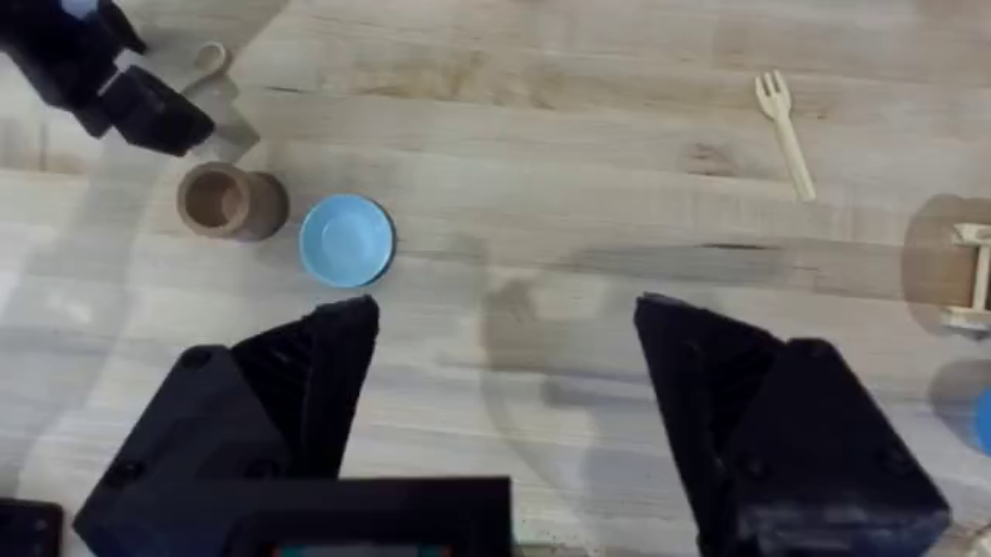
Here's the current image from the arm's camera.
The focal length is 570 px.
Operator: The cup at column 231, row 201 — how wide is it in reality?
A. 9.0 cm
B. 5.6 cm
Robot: B
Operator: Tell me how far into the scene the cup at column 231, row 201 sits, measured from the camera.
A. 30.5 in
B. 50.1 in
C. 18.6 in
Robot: C
